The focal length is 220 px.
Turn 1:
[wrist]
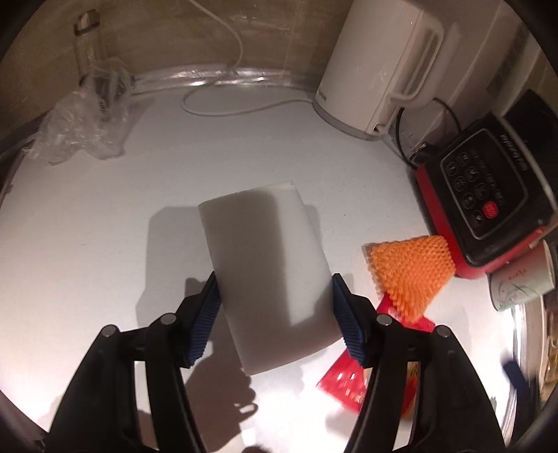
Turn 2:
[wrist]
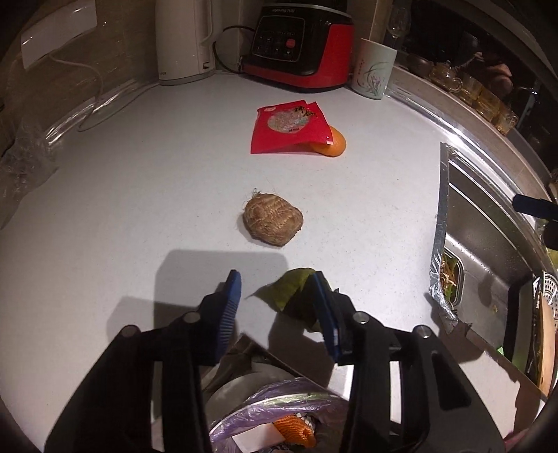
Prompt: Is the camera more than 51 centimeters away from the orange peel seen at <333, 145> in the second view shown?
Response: No.

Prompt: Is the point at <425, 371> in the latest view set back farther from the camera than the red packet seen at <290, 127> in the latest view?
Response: No.

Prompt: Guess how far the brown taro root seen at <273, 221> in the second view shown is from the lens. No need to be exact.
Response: 15 centimeters.

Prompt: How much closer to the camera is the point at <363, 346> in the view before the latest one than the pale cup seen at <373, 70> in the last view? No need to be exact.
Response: 26 centimeters.

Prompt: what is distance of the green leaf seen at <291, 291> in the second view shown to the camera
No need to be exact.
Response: 12 centimeters.

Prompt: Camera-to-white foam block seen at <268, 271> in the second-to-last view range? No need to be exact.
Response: 11 centimeters.

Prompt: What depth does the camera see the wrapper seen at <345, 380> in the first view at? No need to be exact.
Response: 14 centimeters.

